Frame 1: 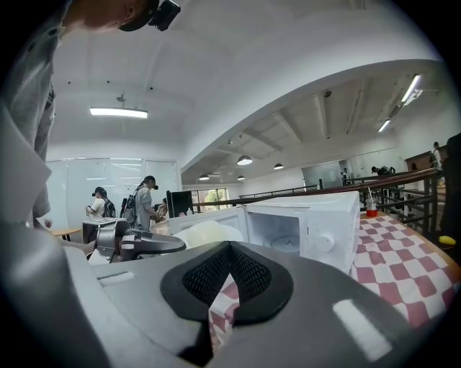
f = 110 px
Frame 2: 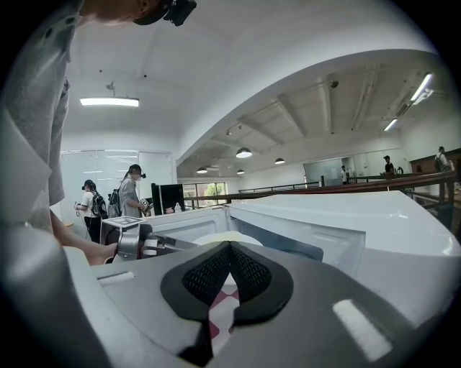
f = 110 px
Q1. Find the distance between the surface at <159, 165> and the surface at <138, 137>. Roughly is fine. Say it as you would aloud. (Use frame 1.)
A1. one hundred eight centimetres

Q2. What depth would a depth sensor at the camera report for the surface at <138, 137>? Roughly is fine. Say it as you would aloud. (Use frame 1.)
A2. two hundred forty-eight centimetres

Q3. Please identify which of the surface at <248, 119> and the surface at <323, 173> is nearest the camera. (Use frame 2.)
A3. the surface at <248, 119>

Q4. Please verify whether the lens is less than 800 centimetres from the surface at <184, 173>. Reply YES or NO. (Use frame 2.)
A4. YES

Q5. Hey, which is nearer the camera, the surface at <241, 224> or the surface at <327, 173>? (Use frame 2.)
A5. the surface at <241, 224>

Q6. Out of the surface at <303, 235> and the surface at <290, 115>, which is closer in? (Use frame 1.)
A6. the surface at <303, 235>

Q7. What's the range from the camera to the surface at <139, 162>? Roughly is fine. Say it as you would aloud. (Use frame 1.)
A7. two hundred fifty-one centimetres

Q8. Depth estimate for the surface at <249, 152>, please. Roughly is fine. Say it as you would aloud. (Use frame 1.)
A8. four hundred ninety-three centimetres

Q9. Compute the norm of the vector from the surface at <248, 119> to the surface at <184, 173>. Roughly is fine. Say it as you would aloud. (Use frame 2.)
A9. three hundred twenty-five centimetres

